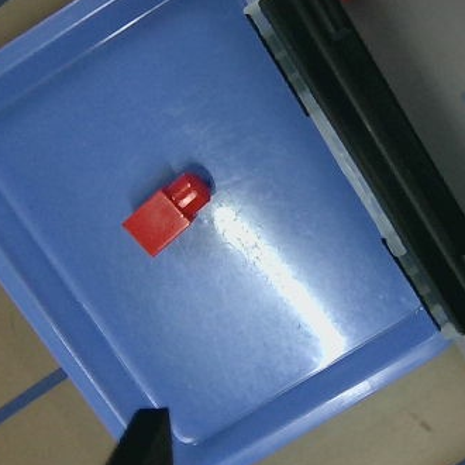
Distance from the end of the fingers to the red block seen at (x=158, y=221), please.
12 inches
